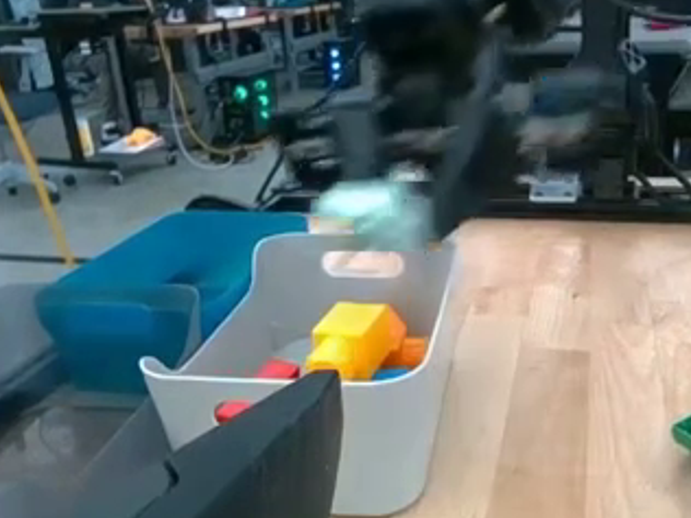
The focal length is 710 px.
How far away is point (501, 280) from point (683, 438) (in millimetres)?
267

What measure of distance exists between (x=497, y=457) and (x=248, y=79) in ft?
15.779

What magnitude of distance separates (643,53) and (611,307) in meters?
0.613

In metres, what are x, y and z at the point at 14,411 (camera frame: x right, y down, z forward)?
(-0.199, 0.094, 0.470)

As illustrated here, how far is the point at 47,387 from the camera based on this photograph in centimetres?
48.7

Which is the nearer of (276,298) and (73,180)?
(276,298)

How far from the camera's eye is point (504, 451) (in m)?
0.387

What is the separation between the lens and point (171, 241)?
2.033ft

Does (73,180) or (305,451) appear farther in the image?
(73,180)

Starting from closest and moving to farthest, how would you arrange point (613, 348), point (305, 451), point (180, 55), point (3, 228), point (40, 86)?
1. point (305, 451)
2. point (613, 348)
3. point (3, 228)
4. point (40, 86)
5. point (180, 55)

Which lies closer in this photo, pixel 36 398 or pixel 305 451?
pixel 305 451

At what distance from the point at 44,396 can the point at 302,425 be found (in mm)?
441

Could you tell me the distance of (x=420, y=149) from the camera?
1.253 feet

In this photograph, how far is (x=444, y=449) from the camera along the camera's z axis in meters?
0.396

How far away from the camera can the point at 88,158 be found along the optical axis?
14.639 feet

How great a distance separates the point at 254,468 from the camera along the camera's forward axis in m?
0.077

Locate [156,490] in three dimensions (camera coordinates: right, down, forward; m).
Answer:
(-0.018, 0.022, 0.072)

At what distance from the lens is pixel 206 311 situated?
45.0cm

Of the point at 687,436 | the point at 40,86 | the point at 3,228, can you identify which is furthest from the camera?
the point at 40,86

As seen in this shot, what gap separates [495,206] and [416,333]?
0.971 feet

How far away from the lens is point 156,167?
15.214ft

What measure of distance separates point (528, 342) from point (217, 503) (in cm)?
45.3

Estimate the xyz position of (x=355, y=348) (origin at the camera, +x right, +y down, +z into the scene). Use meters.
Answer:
(0.007, 0.049, 0.395)
